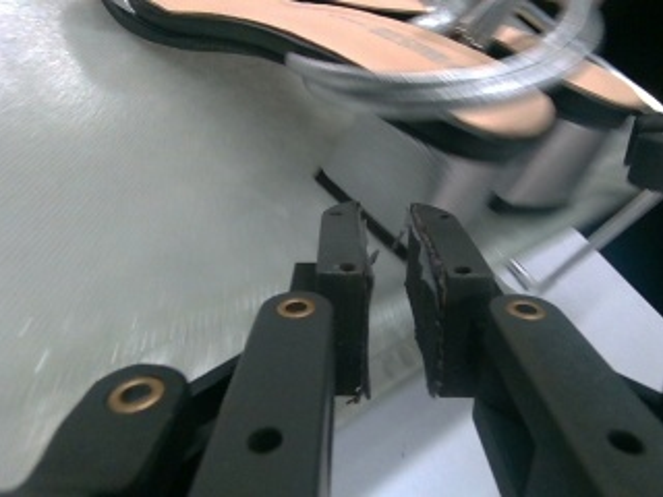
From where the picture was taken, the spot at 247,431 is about 5.3cm away.
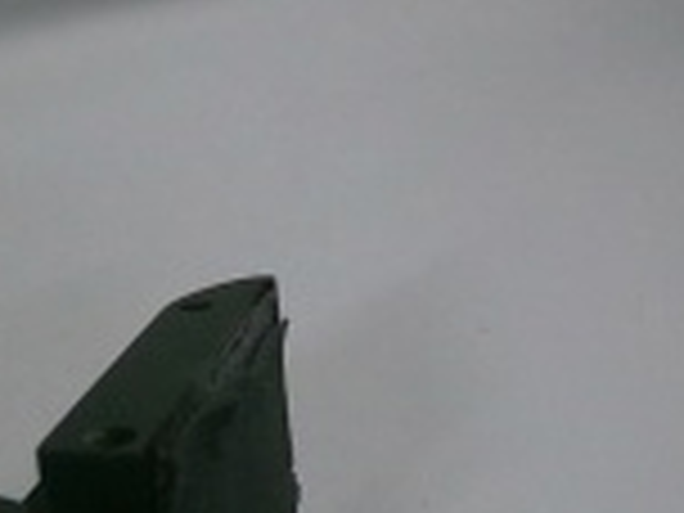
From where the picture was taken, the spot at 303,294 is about 17.8cm away.
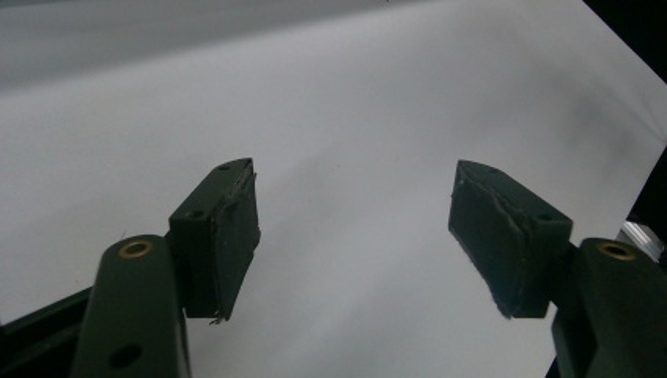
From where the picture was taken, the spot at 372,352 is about 14.2cm away.
